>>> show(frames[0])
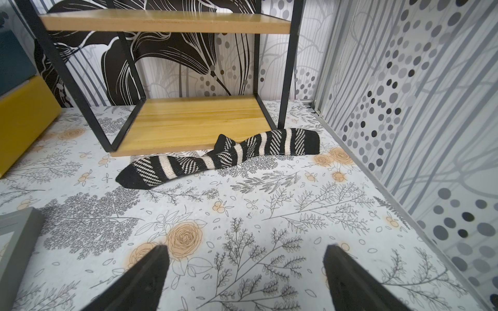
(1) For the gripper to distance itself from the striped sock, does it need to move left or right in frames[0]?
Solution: Right
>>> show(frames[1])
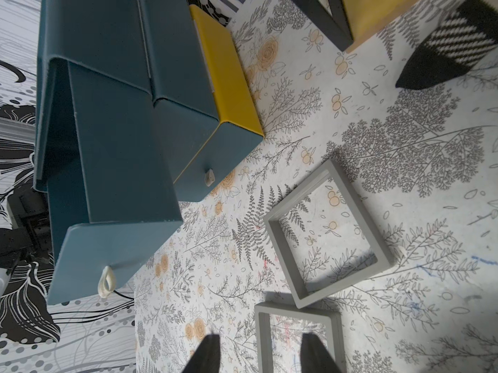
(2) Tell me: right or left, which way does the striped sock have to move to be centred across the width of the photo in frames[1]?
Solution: Left
